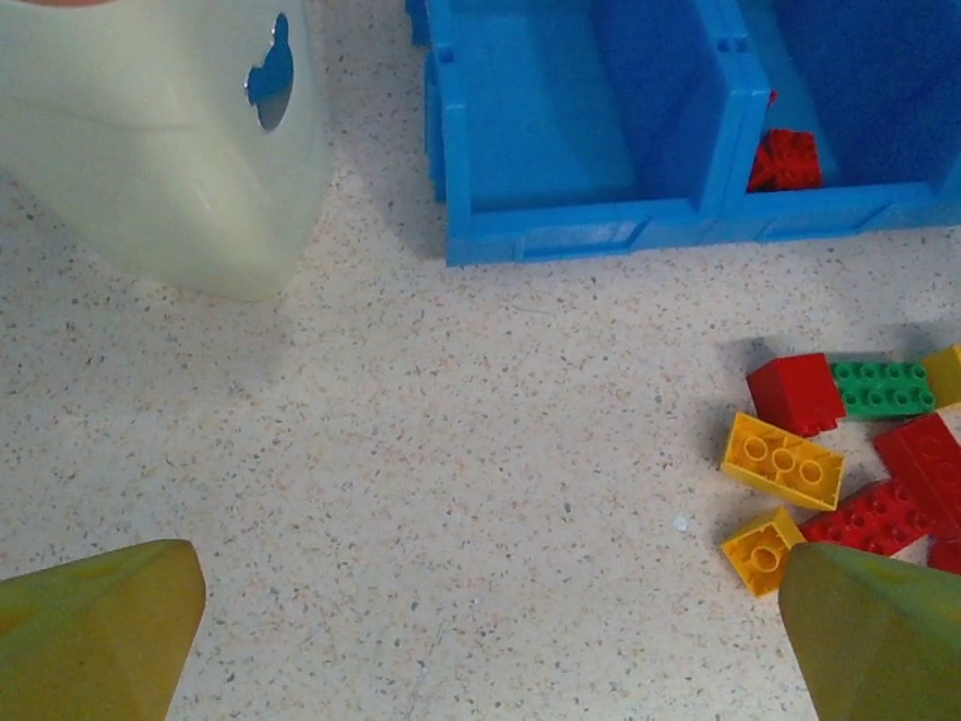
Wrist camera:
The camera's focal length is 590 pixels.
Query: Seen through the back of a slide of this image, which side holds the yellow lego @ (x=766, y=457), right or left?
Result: Left
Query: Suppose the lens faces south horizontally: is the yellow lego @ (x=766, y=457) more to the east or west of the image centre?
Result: West
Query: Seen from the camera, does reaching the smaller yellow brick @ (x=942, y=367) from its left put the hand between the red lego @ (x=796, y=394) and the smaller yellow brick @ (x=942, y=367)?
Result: Yes
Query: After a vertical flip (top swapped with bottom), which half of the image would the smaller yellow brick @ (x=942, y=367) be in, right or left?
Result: Right
